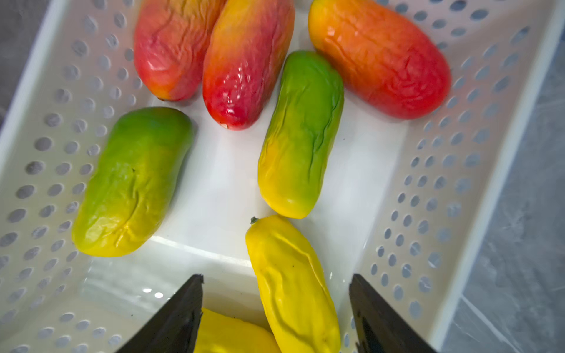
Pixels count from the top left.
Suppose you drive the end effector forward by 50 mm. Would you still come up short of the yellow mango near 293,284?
no
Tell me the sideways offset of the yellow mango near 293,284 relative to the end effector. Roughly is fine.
1 cm to the right
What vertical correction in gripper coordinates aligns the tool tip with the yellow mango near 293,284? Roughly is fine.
5 cm down
